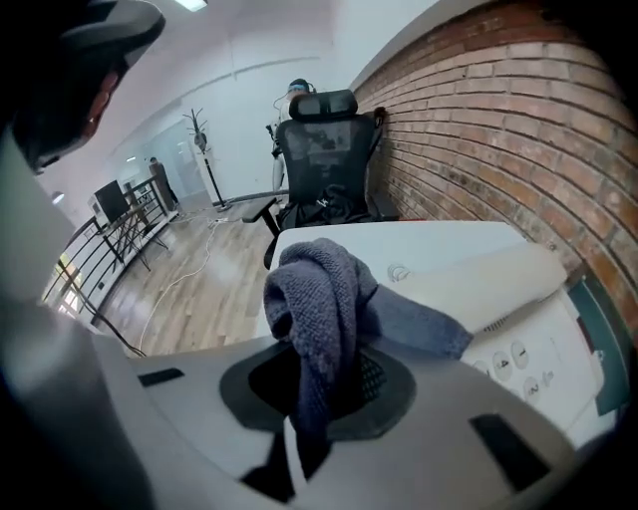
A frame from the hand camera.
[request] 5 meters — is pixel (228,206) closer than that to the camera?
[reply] Yes
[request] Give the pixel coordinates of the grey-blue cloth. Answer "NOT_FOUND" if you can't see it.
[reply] (324,299)
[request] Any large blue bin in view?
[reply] No
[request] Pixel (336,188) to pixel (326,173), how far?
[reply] 0.10 meters
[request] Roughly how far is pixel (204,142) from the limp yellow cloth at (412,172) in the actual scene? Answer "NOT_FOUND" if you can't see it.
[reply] NOT_FOUND
